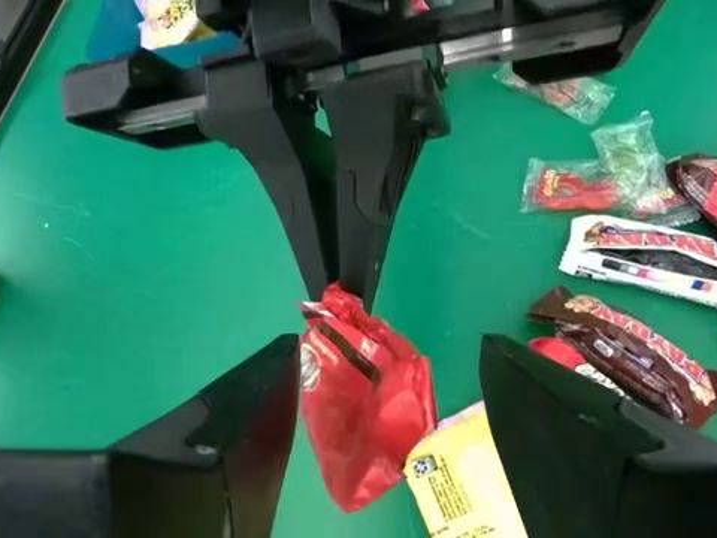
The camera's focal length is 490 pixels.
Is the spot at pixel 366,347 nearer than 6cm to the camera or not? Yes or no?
no

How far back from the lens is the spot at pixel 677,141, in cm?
approximately 32.4cm

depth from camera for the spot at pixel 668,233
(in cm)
approximately 27.7cm

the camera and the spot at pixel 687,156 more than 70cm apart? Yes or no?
no

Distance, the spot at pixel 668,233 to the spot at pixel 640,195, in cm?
approximately 3.4cm

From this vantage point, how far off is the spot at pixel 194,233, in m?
approximately 0.352m

